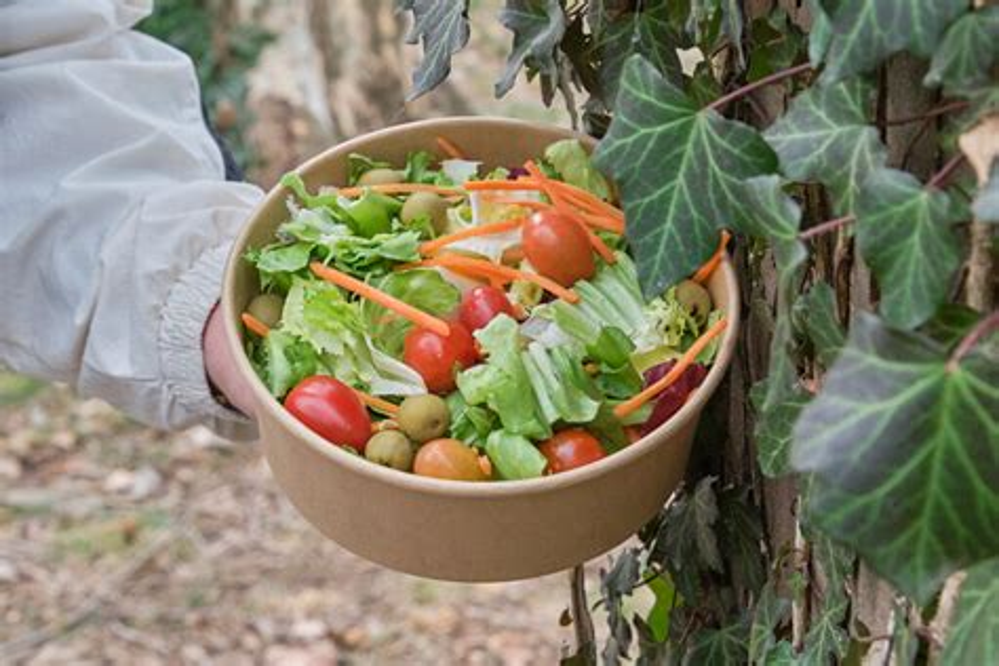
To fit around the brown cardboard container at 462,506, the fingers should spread 15.3 cm.
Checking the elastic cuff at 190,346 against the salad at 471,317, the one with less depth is the salad.
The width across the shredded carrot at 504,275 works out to 0.4 cm.
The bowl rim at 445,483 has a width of 15.0 cm.
